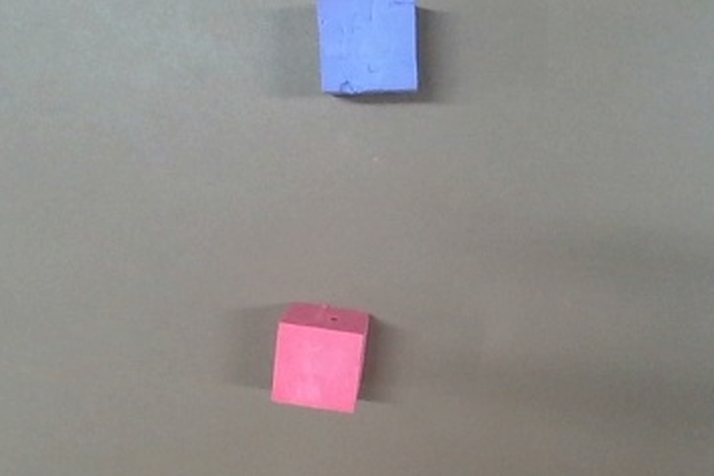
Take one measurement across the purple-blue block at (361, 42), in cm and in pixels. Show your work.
Physical size ≈ 6.0 cm
Endpoints: (321, 44), (416, 41)
Size in pixels = √((416 - 321)² + (44 - 41)²) = 95 px
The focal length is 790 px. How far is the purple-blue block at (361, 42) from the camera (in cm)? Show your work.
Depth = focal length · physical size / size in pixels = 790 · 6.0 / 95 = 49.9 cm
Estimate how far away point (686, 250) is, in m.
0.57
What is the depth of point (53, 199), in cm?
58.7
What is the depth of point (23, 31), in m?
0.56
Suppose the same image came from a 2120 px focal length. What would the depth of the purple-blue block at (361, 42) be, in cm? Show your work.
Depth = focal length · physical size / size in pixels = 2120 · 6.0 / 95 = 133.9 cm
